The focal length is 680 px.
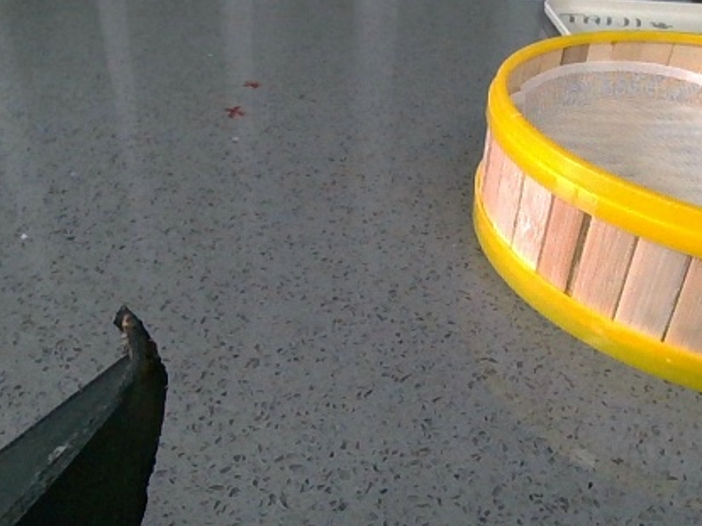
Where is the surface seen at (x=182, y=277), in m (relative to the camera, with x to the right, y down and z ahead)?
(-0.069, 0.006, 0.280)

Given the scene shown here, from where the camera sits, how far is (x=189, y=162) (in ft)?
1.193

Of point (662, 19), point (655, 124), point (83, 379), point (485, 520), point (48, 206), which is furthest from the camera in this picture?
point (662, 19)

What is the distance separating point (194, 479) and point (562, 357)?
0.134 m

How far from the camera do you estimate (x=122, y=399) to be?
86 mm

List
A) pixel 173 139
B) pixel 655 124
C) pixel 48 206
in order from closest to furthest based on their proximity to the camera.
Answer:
pixel 48 206
pixel 655 124
pixel 173 139

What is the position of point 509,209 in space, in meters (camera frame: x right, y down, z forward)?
(0.064, -0.022, 0.270)

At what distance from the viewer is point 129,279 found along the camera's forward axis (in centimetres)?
27.8

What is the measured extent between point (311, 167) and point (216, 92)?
125 mm

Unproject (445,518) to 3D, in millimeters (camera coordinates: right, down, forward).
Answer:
(26, 71, 192)

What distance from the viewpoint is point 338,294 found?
274mm

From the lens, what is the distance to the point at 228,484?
20.0 centimetres

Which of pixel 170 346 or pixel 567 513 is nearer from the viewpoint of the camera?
pixel 567 513

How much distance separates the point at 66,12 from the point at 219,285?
44.1cm

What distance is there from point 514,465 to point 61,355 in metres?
0.157

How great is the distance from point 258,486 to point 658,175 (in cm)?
22.6

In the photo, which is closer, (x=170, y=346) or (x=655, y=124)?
(x=170, y=346)

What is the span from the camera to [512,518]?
0.192 m

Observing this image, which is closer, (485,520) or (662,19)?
(485,520)

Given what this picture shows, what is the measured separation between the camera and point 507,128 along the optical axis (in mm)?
262

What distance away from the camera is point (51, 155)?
0.366 metres

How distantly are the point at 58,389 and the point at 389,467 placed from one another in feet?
0.366

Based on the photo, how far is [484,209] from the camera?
29.9cm
